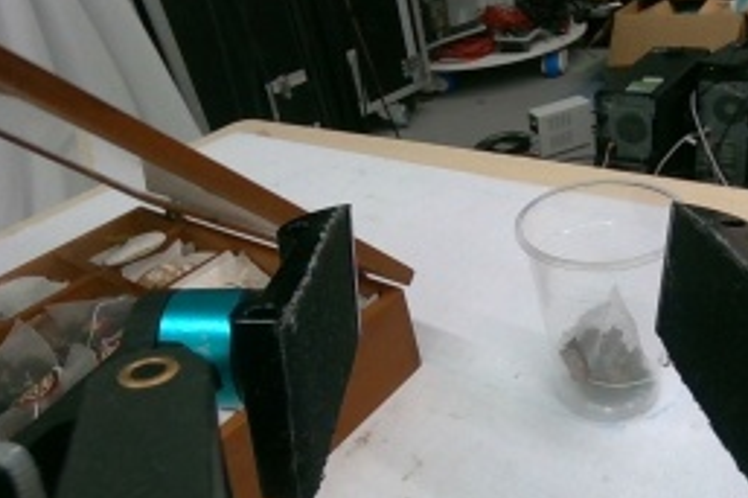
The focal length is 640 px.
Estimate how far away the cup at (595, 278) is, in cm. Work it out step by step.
Actual size ≈ 10.8 cm
Edge pixels: (595, 182), (595, 417)
Size in the image = 417 - 182 = 235 px
Distance = focal length · actual size / size in the image = 640 · 10.8 / 235 = 29.4 cm
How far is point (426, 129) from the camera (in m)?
2.55
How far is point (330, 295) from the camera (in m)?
0.10
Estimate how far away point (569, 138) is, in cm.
213.0
